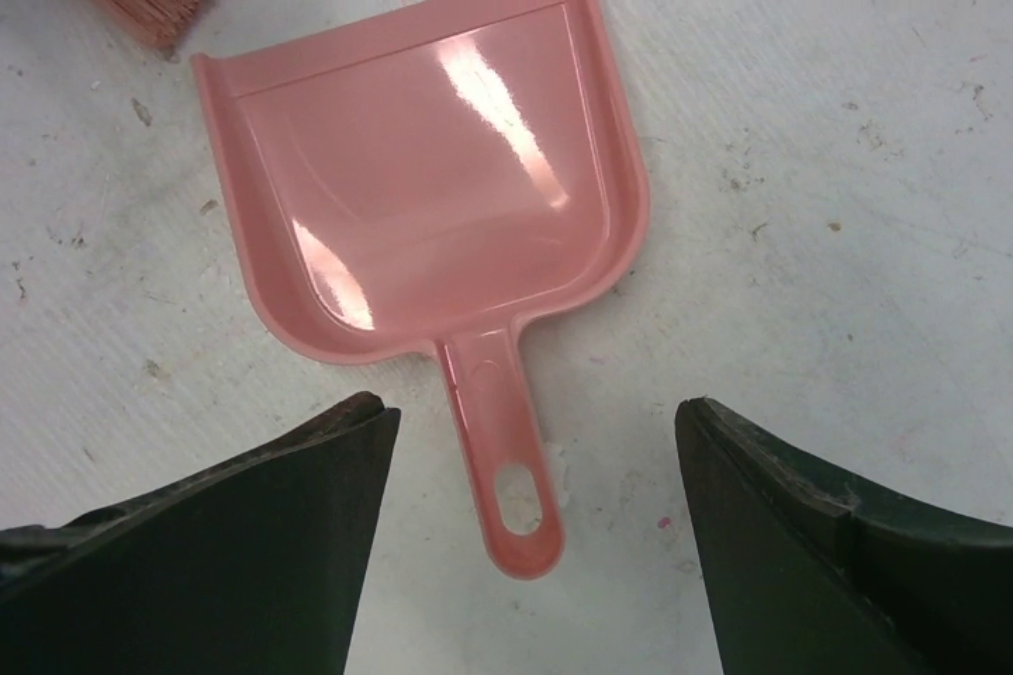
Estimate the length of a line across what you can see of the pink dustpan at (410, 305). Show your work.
True size ≈ 12.4 cm
Endpoints: (279, 337), (635, 252)
Size in pixels = sqrt((635 - 279)^2 + (337 - 252)^2) = 366 px
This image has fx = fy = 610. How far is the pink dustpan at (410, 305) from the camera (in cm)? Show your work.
Distance = focal length * true size / size in pixels = 610 * 12.4 / 366 = 20.7 cm
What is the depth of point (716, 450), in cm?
11.8
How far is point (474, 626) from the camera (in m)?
0.24
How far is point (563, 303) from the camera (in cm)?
21.8
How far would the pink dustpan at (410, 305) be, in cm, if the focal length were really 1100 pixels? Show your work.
Distance = focal length * true size / size in pixels = 1100 * 12.4 / 366 = 37.3 cm
